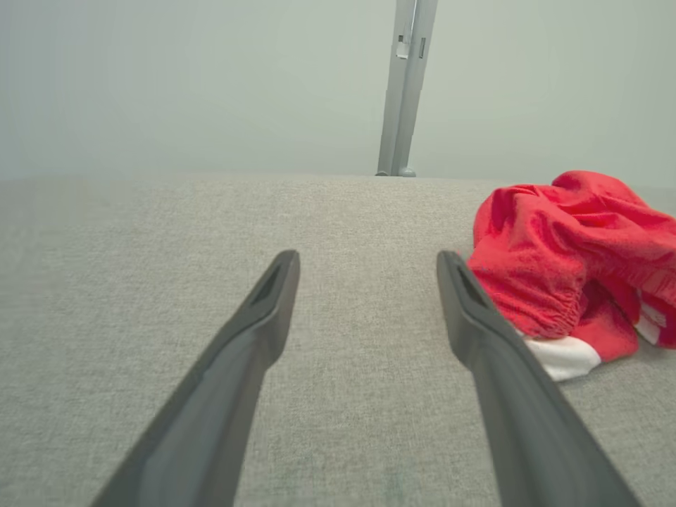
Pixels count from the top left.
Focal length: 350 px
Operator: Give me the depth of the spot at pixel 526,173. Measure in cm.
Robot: About 79.3cm
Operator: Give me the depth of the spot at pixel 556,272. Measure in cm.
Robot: About 18.0cm
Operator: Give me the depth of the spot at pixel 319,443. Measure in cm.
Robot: About 17.6cm
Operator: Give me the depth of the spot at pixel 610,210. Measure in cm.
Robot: About 20.1cm
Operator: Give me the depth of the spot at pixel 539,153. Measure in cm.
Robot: About 76.8cm
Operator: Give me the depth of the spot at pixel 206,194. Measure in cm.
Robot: About 36.6cm
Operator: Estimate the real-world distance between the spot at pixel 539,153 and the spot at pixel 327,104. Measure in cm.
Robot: About 50.3cm
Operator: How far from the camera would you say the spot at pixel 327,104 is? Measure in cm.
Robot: About 66.7cm
